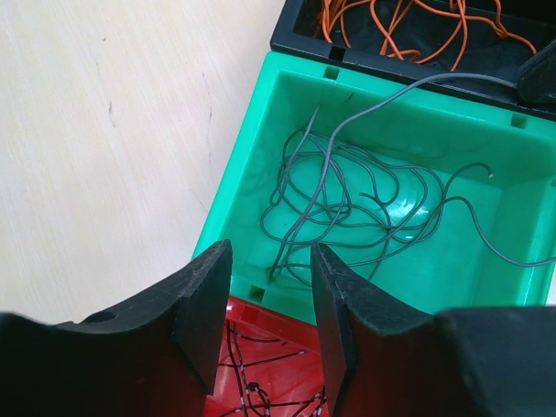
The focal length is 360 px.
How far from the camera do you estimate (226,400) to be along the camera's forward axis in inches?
8.97

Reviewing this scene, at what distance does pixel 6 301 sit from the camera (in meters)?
0.26

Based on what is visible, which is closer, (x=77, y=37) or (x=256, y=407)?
(x=256, y=407)

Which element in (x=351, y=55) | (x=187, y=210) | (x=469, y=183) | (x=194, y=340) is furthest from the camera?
(x=187, y=210)

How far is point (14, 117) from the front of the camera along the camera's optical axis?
0.933 feet

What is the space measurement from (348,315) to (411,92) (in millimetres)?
129

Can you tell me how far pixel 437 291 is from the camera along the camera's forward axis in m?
0.22

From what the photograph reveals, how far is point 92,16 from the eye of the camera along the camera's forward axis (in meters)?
0.29

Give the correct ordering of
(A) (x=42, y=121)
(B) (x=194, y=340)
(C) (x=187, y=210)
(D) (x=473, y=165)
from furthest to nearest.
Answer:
(A) (x=42, y=121), (C) (x=187, y=210), (D) (x=473, y=165), (B) (x=194, y=340)

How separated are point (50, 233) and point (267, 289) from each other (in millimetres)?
194

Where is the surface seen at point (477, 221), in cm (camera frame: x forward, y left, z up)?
(22.1, -12.5, -0.8)

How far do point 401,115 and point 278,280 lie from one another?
12.5 centimetres

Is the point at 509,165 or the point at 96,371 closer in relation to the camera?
the point at 96,371

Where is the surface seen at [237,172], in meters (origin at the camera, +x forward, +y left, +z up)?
(0.170, 0.019, 0.017)

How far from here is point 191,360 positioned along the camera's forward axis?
0.291ft

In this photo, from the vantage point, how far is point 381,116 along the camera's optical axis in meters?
0.19

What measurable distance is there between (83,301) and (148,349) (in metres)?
0.23

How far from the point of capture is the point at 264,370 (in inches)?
8.97

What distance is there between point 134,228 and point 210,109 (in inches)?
4.01

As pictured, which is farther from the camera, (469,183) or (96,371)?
(469,183)

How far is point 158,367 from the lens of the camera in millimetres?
66

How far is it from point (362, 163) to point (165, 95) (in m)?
0.15

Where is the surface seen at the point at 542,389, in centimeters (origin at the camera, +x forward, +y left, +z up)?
(2.9, -2.2, -1.5)
